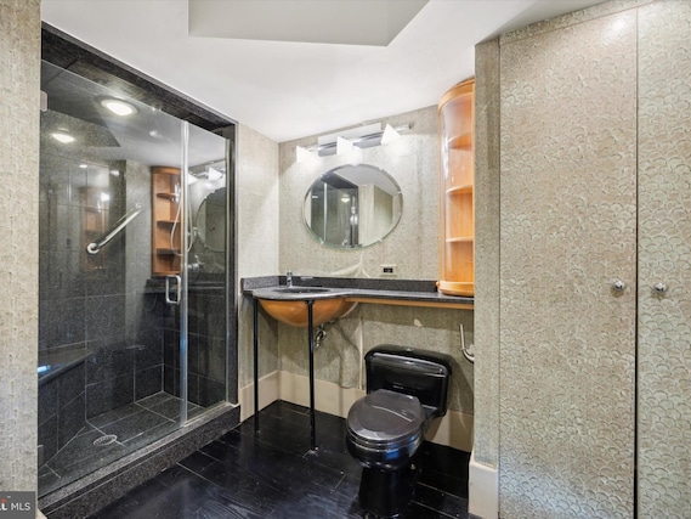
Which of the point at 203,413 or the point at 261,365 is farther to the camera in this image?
the point at 261,365

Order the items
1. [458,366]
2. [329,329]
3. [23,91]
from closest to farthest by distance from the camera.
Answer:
[23,91]
[458,366]
[329,329]

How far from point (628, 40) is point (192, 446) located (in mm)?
2913

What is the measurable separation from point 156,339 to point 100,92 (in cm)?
175

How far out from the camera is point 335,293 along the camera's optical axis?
6.54 feet

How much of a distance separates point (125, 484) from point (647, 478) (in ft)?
7.49

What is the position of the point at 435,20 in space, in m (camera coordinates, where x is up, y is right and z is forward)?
(1.00, 0.37, 1.26)

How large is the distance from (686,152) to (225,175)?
93.3 inches

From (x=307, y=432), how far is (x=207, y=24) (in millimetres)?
2388

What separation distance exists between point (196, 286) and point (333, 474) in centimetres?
148

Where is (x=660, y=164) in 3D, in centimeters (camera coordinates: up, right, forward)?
(35, 115, 112)

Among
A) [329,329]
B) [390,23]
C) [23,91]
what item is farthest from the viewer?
[329,329]

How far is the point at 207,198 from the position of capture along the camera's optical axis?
2.15m

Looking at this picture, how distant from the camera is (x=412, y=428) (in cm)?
136

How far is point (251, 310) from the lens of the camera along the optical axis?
90.5 inches

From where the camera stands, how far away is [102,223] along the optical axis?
2126 mm

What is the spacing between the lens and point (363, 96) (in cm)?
187

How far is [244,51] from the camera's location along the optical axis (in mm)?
1452

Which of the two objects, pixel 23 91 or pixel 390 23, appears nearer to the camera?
pixel 23 91

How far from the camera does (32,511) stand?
108 centimetres

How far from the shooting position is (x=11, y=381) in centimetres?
104

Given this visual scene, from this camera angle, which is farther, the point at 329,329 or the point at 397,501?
the point at 329,329

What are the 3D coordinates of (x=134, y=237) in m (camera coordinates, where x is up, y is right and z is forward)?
(0.17, -1.62, 2.26)
